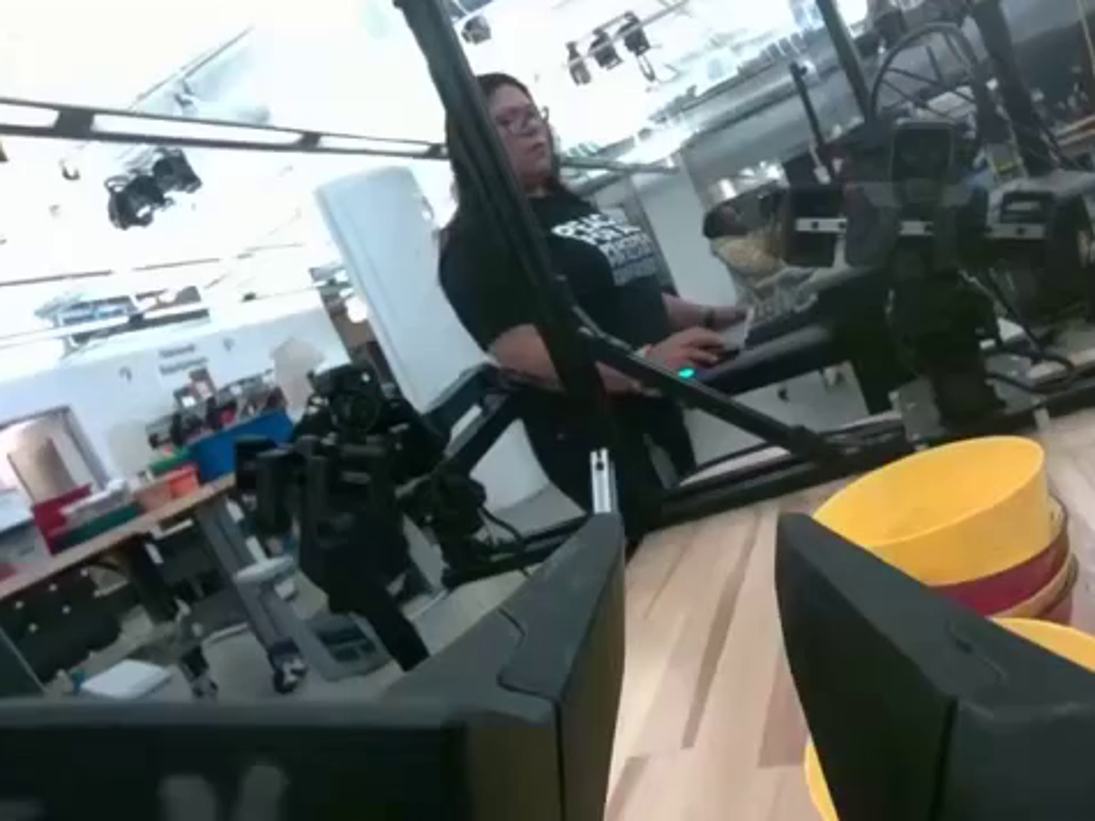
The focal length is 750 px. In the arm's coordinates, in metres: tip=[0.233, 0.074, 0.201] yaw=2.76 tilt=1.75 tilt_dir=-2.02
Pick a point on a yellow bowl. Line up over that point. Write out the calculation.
Yellow bowl: pixel (944, 543)
Going straight down, the gripper lands: below the image
Offset right in the image ≈ 0.093 m
Offset up in the image ≈ 0.203 m
Image right, in the arm's axes = (cos(yaw), sin(yaw)) = (cos(2.76), sin(2.76)) = (-0.928, 0.372)
Image up, in the arm's axes = (-sin(yaw), cos(yaw)) = (-0.372, -0.928)
Move = offset right × image right + offset up × image up = 0.093 × (-0.928, 0.372) + 0.203 × (-0.372, -0.928) = (-0.162, -0.154) m
New position = tip + move = (0.233, 0.074) + (-0.162, -0.154) = (0.071, -0.080) m
Distance to move = √((-0.162)² + (-0.154)²) = 0.224 m
Lined up to begin with (within 0.02 m)? 0.224 ≥ 0.02, so no
